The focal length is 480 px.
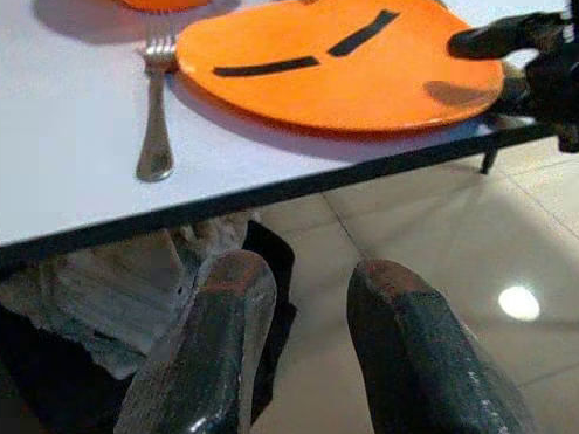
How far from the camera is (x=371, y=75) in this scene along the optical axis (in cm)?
34.8

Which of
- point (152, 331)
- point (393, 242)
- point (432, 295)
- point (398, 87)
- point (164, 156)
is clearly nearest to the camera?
point (432, 295)

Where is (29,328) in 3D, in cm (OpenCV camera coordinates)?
(-41.5, 17.7, 73.2)

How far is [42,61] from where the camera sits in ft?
1.180

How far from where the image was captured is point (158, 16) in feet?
1.404

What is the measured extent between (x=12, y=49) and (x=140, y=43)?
4.03 inches

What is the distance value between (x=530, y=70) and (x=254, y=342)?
0.853ft

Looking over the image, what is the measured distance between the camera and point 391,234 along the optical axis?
1.108 m

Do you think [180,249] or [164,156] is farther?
[180,249]

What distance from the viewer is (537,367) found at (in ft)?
2.914

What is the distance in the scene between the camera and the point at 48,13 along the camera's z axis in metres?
0.428

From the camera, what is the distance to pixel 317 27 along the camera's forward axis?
402 millimetres

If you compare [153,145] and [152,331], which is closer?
[153,145]

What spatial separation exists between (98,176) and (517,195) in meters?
1.172

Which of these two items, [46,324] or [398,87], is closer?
[398,87]

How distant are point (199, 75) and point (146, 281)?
1.594ft

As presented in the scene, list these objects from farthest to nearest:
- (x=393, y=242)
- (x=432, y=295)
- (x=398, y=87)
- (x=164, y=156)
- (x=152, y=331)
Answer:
(x=393, y=242)
(x=152, y=331)
(x=398, y=87)
(x=164, y=156)
(x=432, y=295)

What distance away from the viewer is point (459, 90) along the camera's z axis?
32.7cm

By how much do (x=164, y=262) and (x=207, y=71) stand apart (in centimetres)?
46.8

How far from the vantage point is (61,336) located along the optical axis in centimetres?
72.4

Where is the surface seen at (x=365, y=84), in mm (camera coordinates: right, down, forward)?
(53, -92, 339)

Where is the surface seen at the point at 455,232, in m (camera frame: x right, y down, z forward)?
(0.383, 0.036, 1.120)

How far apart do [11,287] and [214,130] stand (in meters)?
0.617
